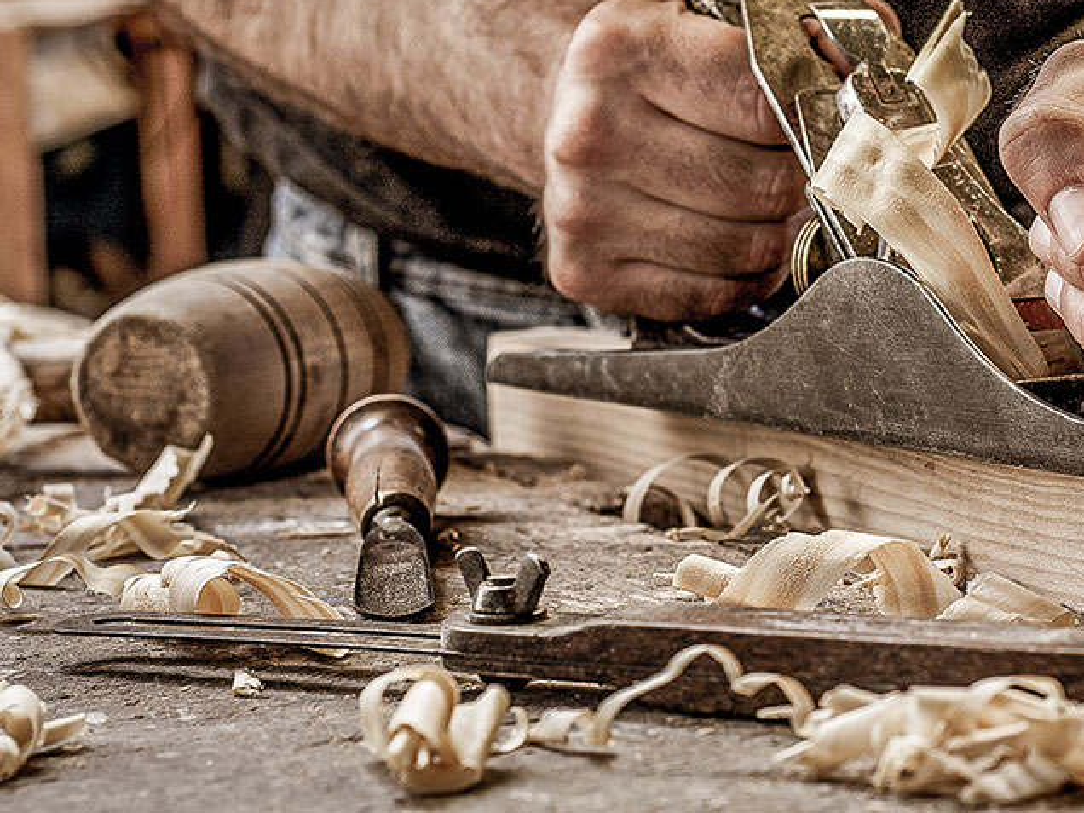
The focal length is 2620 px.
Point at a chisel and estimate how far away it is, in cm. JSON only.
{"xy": [391, 498], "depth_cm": 69.9}
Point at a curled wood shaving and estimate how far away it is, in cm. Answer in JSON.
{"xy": [880, 573], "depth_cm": 63.8}
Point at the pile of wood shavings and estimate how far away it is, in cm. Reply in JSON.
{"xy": [1050, 735], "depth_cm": 50.4}
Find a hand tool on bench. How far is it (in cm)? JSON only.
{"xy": [660, 633], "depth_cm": 55.5}
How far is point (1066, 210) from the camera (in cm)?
60.4
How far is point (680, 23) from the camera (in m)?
0.767
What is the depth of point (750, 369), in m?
0.749
